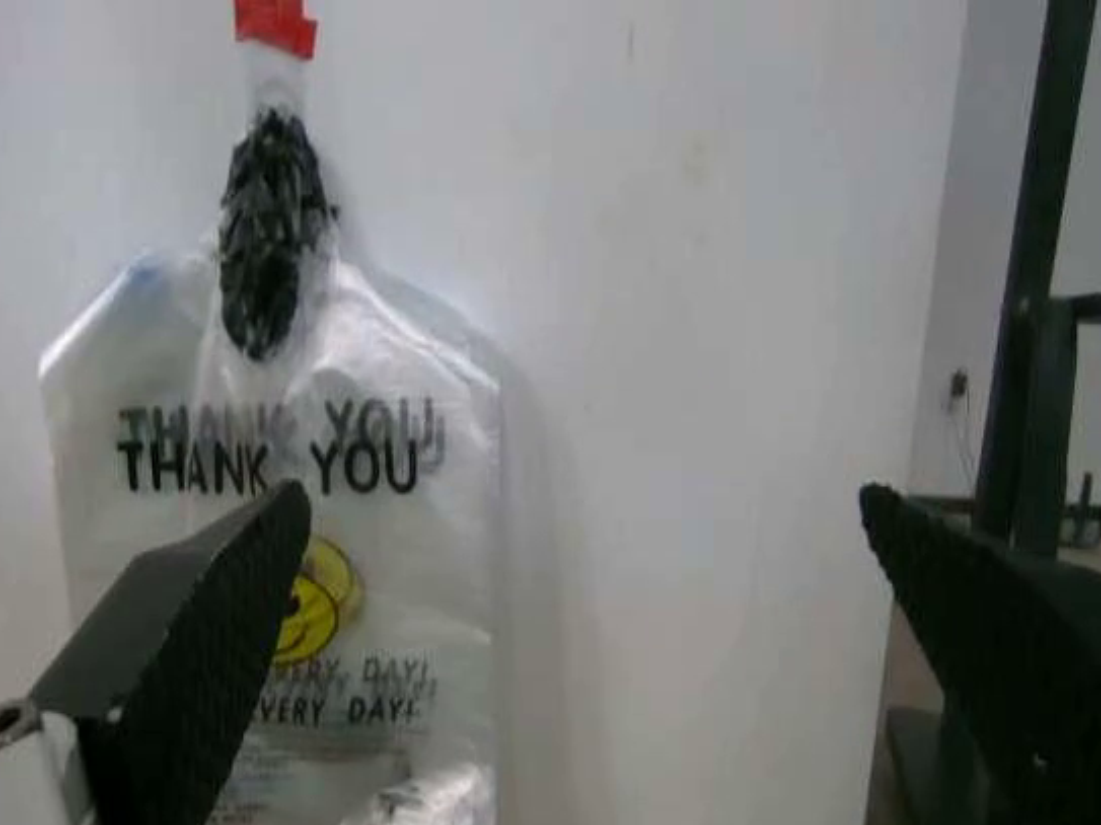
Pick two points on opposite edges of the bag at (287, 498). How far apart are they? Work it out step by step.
True span ≈ 32.9 cm
Edges: (59, 498), (497, 498)
Apparent span = 497 - 59 = 438 px
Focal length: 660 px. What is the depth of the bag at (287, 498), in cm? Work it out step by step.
Depth = focal length × true span / apparent span = 660 × 32.9 / 438 = 49.6 cm
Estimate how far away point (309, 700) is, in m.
0.498
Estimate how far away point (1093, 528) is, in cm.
230.4
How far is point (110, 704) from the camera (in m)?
0.069
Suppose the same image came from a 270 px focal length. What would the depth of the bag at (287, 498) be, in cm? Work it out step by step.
Depth = focal length × true span / apparent span = 270 × 32.9 / 438 = 20.3 cm
